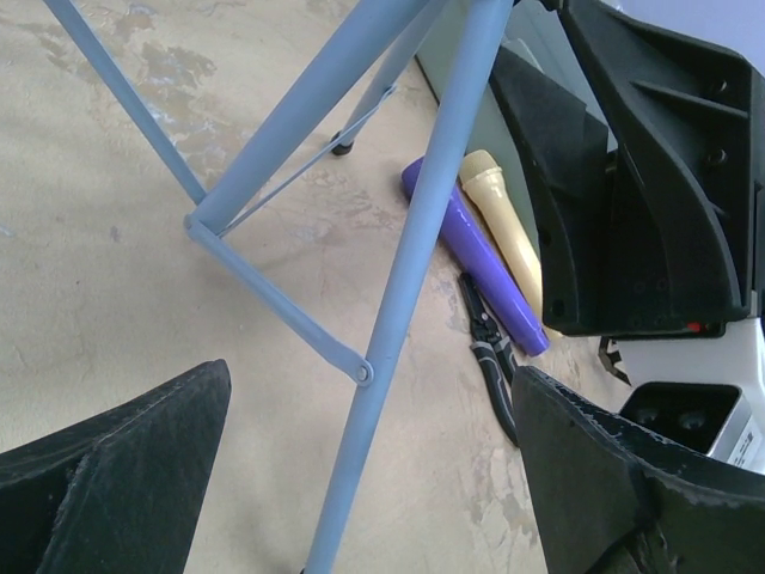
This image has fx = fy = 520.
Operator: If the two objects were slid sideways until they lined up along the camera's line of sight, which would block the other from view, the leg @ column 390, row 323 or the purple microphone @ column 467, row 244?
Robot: the leg
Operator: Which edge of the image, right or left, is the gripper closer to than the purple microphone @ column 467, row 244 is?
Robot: left
